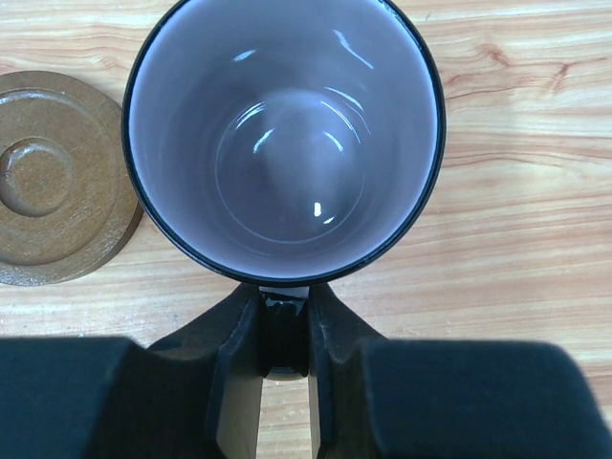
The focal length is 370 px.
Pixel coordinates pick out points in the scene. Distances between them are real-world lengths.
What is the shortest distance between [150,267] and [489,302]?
18.2 centimetres

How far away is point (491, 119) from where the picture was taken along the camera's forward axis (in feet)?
0.673

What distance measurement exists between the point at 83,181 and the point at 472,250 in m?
0.208

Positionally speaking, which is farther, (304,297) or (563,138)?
(563,138)

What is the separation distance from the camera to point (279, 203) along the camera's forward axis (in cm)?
14.8

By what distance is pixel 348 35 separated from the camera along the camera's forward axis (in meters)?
0.113

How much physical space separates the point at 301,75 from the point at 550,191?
0.159 metres

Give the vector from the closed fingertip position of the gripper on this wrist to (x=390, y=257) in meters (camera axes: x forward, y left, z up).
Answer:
(0.051, -0.053, 0.003)

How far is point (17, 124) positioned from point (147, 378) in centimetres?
21.0

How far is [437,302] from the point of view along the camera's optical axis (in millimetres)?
199

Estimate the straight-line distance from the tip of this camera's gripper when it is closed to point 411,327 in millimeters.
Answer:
88

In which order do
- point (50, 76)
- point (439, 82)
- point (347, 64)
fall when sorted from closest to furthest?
point (439, 82), point (347, 64), point (50, 76)

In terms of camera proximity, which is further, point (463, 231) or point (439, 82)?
point (463, 231)

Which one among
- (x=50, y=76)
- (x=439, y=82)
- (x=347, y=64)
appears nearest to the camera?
(x=439, y=82)

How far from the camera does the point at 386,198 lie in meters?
0.121

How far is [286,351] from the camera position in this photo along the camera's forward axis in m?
0.118

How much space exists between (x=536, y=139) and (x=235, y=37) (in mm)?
176

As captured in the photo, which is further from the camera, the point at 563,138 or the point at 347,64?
the point at 563,138

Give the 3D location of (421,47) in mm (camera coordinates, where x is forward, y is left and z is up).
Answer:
(101, -32, 49)

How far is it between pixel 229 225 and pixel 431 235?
11.5 cm

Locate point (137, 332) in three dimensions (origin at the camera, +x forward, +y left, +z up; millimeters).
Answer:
(194, 87, -55)

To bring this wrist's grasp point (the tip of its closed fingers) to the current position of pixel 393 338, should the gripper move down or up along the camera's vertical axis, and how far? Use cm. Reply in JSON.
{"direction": "down", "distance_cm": 4.0}

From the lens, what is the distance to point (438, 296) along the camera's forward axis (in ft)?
0.655

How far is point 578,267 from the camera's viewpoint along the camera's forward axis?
0.666 ft

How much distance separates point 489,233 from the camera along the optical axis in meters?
0.202

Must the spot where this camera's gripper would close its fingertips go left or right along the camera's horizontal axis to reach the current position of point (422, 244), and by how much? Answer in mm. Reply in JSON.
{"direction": "right", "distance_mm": 71}

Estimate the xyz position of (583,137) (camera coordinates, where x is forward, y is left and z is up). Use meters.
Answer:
(0.206, -0.157, 0.050)
